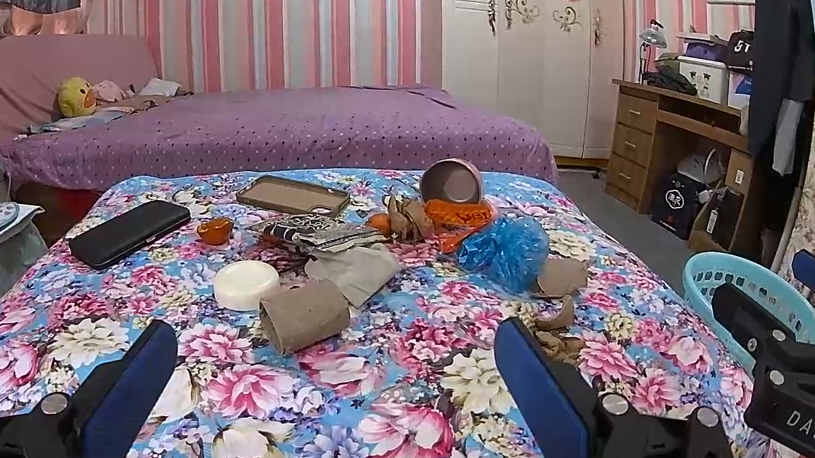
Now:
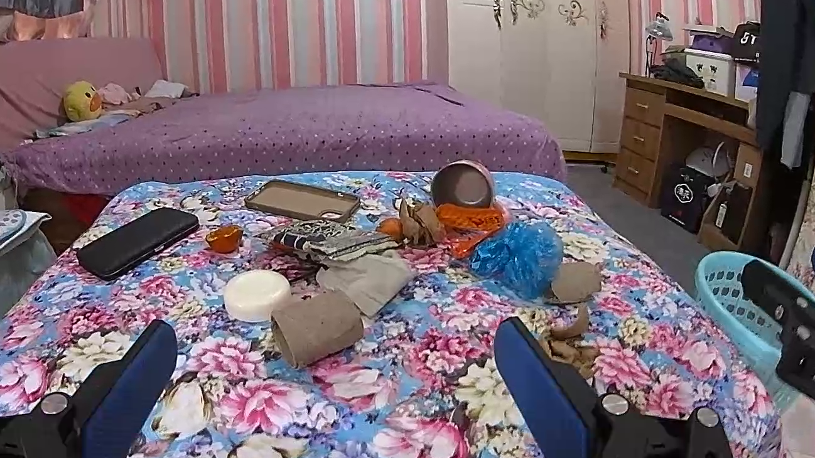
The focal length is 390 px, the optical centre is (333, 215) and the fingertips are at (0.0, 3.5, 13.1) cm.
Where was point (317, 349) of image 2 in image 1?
[304, 337]
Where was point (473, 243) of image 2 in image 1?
[460, 238]
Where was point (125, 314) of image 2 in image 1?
[116, 302]
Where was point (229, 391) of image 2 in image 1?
[217, 375]
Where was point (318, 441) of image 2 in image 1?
[303, 425]
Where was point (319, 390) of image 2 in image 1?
[306, 376]
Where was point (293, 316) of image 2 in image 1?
[281, 305]
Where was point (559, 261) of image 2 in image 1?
[545, 256]
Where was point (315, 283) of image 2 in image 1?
[304, 274]
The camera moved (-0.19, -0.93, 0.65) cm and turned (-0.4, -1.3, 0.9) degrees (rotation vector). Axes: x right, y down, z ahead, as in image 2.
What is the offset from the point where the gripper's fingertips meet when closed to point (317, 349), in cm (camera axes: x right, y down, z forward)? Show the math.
Same point in image 1: (304, 337)
Lens distortion: too large to triangulate
Depth by eye ≈ 24.6 cm
Right of the camera ≈ -1.0 cm
Down from the camera ≈ 8.9 cm
Offset = (right, down, depth) − fingertips = (-1.0, 8.9, 24.6) − (0.0, 3.5, 13.1) = (-1.0, 5.4, 11.5) cm
Between the fingers? no
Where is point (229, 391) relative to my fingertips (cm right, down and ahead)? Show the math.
Same point in image 1: (217, 375)
Lens distortion: too large to triangulate
Depth by eye ≈ 22.3 cm
Right of the camera ≈ -6.6 cm
Down from the camera ≈ 11.2 cm
Offset = (right, down, depth) − fingertips = (-6.6, 11.2, 22.3) − (0.0, 3.5, 13.1) = (-6.6, 7.7, 9.2) cm
Between the fingers? no
